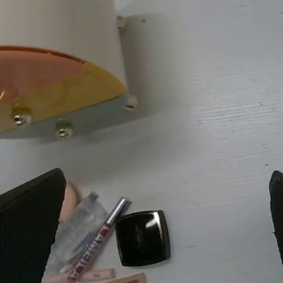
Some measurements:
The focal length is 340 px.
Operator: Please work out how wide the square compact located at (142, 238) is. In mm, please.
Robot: The square compact located at (142, 238): about 70 mm.
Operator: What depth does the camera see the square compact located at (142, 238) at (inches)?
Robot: The depth is 17.2 in.
